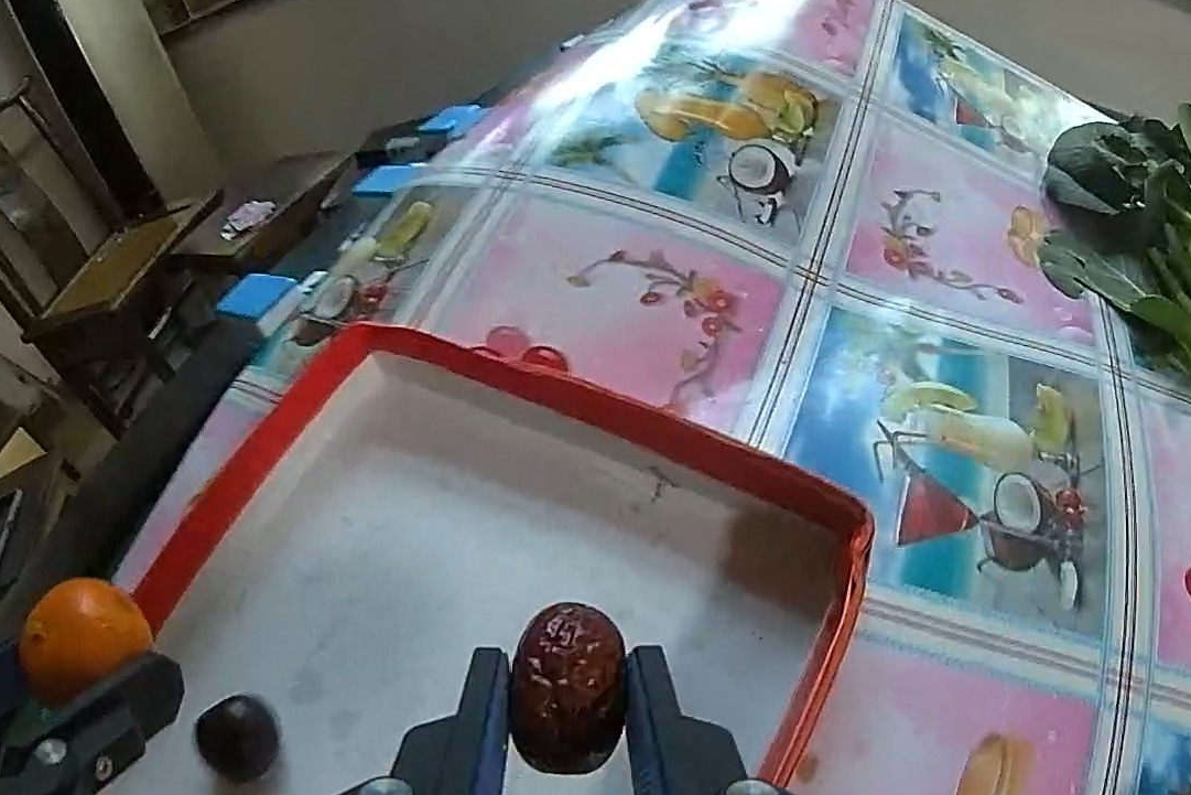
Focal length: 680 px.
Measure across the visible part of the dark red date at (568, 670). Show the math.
Real size ≈ 3.1 cm
Edges: (564, 775), (572, 603)
Size in pixels = √((572 - 564)² + (775 - 603)²) = 172 px
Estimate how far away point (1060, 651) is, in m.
0.17
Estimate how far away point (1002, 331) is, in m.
0.24
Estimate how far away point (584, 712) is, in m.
0.11
